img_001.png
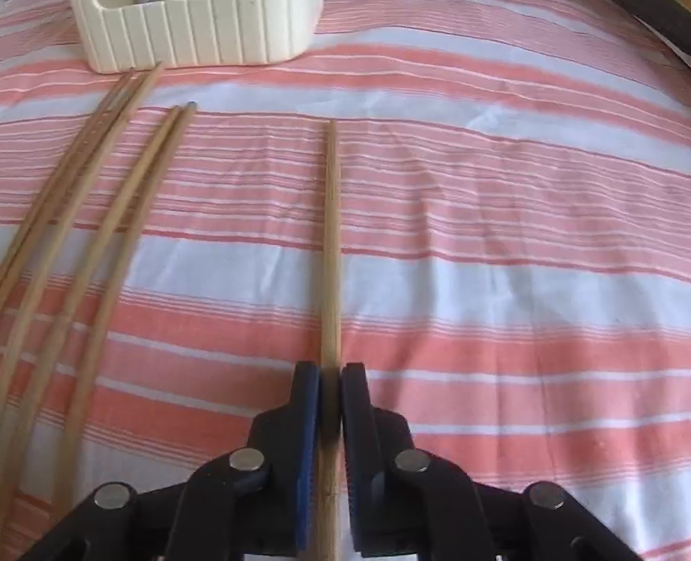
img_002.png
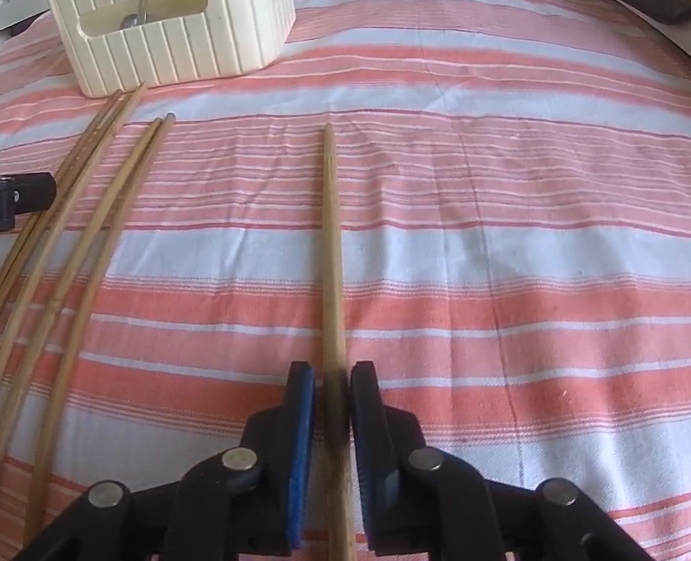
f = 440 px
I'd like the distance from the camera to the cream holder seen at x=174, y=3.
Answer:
212 mm
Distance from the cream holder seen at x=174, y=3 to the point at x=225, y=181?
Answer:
136 mm
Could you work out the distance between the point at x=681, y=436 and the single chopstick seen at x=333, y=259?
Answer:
138 mm
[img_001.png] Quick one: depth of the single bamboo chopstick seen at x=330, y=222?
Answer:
164 mm
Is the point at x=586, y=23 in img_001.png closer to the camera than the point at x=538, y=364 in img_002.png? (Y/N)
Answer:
N
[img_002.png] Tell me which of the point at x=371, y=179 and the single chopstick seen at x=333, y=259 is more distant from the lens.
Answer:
the point at x=371, y=179
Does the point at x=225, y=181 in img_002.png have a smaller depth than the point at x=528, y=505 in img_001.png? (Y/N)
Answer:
N
